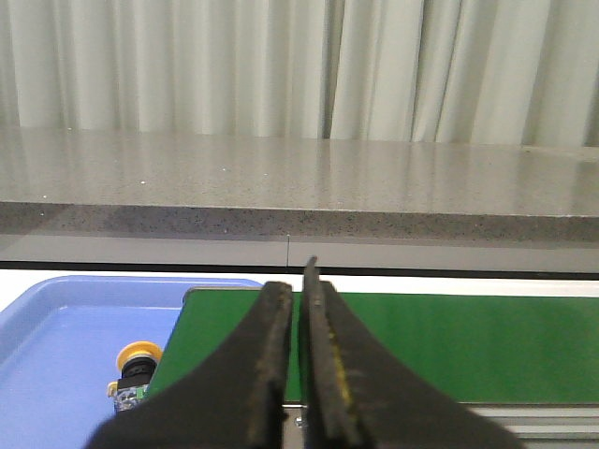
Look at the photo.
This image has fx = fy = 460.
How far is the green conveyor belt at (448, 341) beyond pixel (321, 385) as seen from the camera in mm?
298 mm

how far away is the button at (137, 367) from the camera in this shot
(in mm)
382 mm

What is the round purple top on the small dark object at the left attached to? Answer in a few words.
It's yellow-orange, not purple; a dark base

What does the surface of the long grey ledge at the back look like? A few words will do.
Speckled, like stone

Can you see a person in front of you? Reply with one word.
No

